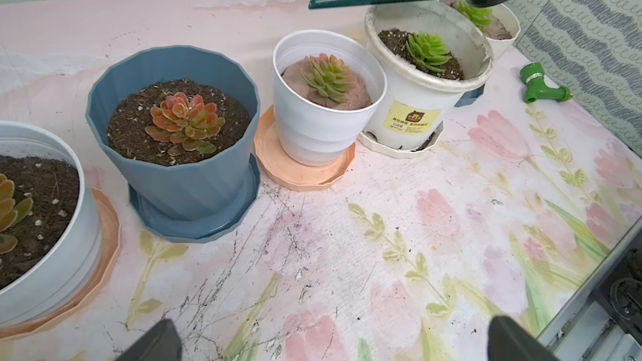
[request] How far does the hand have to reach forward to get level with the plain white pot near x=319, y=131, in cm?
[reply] About 25.5 cm.
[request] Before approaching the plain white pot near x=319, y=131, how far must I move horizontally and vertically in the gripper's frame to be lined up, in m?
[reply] Left by 0.016 m and down by 0.048 m.
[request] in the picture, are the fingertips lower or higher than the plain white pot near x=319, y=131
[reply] Lower.
